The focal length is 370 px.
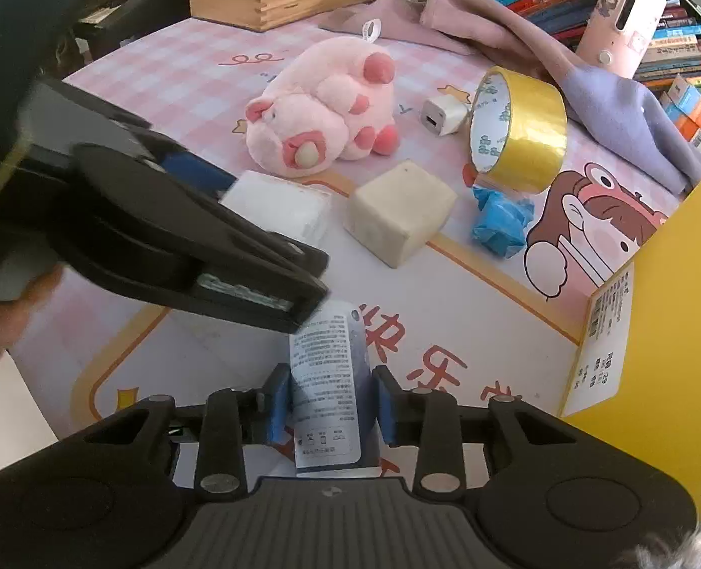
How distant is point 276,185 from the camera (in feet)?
0.618

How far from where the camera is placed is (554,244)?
23.7 centimetres

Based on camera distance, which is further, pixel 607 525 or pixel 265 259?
pixel 265 259

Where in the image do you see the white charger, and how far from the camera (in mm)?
(445,115), 262 mm

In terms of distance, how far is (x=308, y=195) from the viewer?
18.6cm

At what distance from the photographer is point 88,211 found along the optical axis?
0.209 ft

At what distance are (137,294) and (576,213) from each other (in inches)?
11.85

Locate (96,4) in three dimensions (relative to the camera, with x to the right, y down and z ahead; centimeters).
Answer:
(-45.5, -51.9, 42.0)

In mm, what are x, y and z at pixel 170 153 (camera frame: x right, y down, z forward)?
(-89, -66, 165)

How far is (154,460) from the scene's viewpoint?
2.41 inches

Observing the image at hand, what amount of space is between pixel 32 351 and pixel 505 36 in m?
0.517

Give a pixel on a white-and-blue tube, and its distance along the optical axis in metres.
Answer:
(329, 378), 0.126 metres

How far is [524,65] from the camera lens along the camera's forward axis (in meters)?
0.354

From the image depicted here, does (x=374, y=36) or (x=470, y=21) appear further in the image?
(x=470, y=21)

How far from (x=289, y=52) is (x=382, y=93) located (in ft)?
0.643

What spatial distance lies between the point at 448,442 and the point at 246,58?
0.386 m

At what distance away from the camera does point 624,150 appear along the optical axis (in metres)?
0.311

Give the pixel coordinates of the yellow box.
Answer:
(668, 352)

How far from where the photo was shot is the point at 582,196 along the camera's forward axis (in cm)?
27.3

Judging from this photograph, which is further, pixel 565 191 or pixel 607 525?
pixel 565 191
